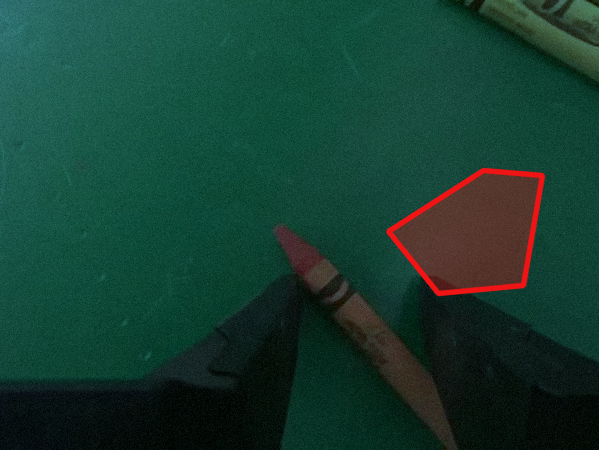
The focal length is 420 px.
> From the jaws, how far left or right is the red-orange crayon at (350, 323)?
Left by 0.3 cm
